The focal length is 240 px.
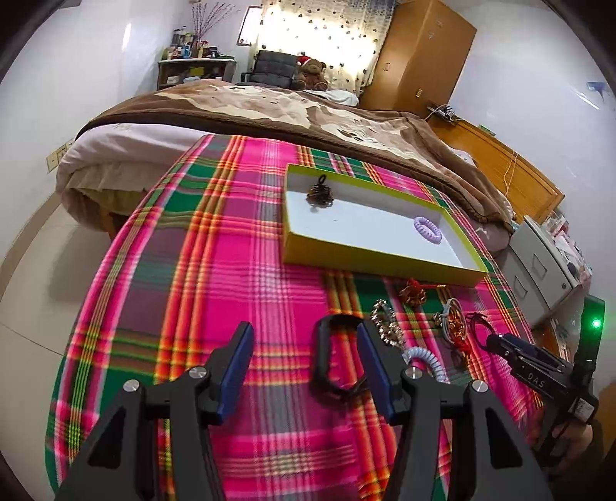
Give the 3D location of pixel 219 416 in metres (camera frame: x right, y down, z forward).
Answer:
(-0.028, 0.049, 0.063)

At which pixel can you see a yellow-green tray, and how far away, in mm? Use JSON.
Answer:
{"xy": [377, 263], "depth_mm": 218}

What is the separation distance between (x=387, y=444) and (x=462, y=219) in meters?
0.492

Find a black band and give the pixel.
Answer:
(331, 358)

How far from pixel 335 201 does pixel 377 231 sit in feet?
0.234

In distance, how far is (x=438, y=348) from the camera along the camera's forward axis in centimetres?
19.1

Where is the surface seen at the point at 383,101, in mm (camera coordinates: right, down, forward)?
(740, -1535, 1746)

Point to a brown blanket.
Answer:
[308,112]

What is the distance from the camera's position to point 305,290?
0.649 feet

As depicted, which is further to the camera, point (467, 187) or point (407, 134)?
point (407, 134)

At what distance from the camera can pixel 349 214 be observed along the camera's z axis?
0.974 feet

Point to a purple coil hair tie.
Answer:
[427, 230]

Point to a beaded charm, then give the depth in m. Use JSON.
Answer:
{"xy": [320, 195], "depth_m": 0.285}

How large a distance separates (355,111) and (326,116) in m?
0.722

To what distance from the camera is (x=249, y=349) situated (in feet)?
0.355

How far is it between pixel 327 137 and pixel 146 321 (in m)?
0.596

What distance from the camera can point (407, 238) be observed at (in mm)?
301

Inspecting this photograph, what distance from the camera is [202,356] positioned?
13.6 centimetres

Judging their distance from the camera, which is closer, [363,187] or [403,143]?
[363,187]

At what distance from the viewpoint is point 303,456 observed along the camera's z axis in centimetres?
10.8

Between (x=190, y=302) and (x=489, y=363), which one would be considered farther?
(x=489, y=363)

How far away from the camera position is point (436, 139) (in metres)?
1.222
